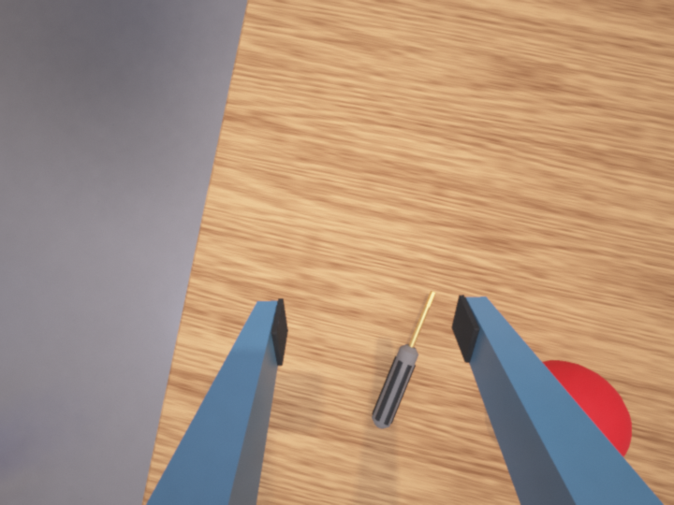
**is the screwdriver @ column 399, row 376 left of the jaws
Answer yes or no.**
no

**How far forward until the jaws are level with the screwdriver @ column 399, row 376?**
The screwdriver @ column 399, row 376: 4.2 cm.

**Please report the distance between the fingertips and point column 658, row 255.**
21.1 cm away.

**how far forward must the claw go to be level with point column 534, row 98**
Approx. 14.3 cm.

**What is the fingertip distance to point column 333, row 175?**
Estimated at 12.5 cm.

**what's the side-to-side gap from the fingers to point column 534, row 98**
Probably 11.4 cm to the right.

